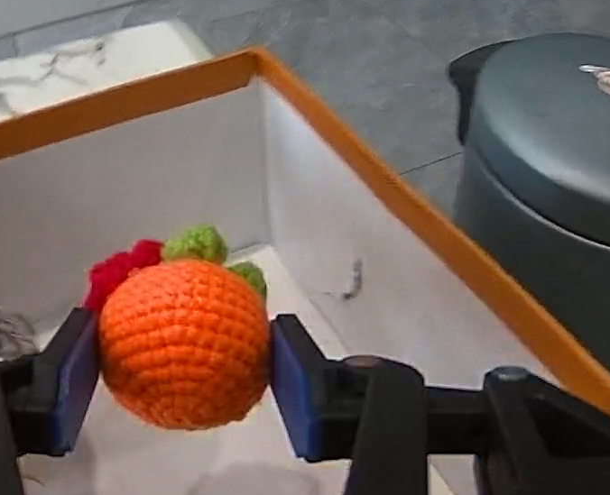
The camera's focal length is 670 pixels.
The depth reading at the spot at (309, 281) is 32.2cm.
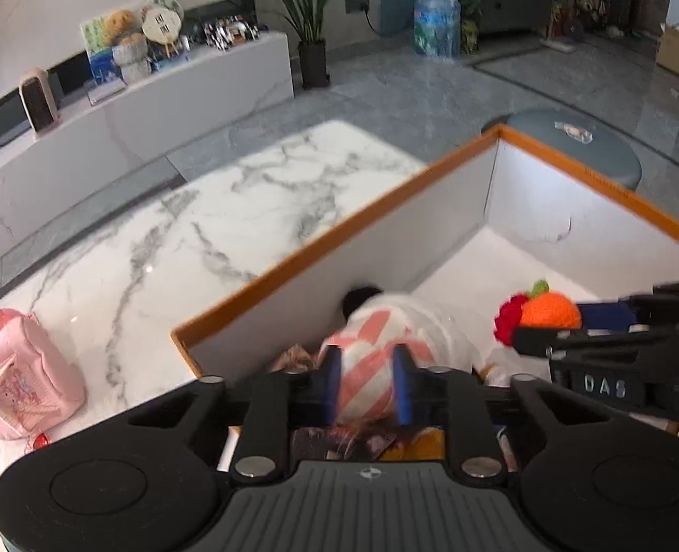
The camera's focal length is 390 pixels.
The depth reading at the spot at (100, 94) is 112.0cm.
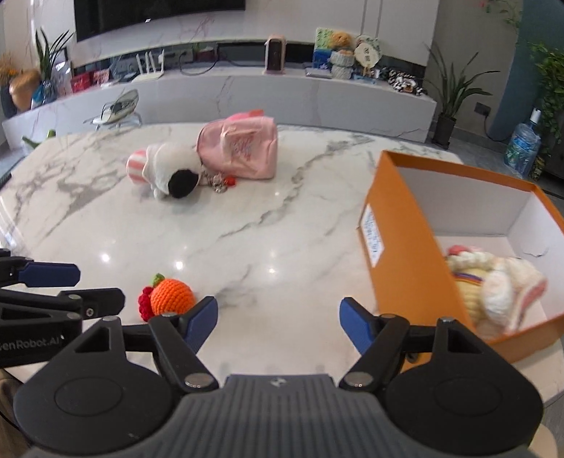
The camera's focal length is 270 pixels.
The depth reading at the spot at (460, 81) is 125.0cm.
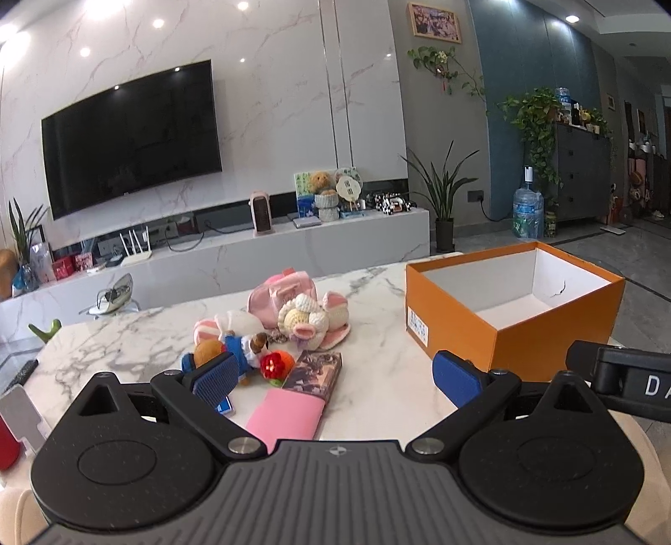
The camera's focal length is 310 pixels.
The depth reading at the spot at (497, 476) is 4.6cm.
